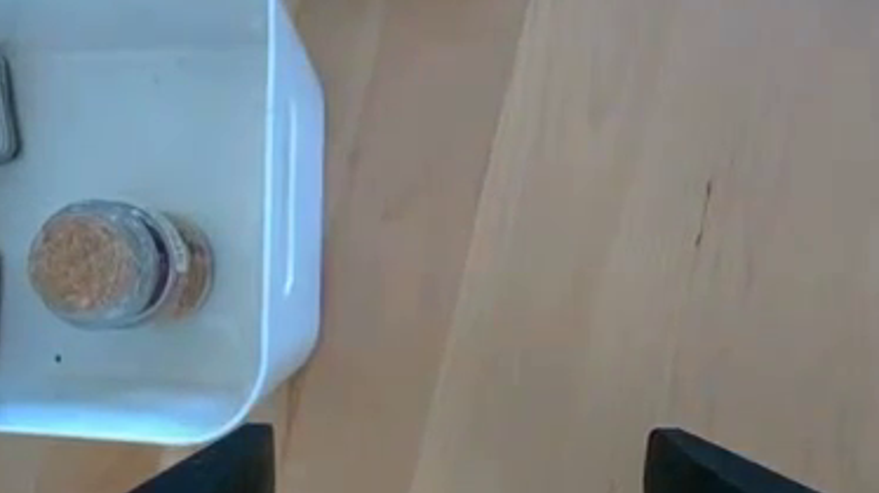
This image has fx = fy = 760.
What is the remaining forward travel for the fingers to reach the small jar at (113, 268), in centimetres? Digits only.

12

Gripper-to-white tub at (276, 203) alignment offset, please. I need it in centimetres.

4 to the left, 2 up

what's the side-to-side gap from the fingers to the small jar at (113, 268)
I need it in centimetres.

9 to the left

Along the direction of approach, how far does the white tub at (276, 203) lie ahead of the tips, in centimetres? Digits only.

10

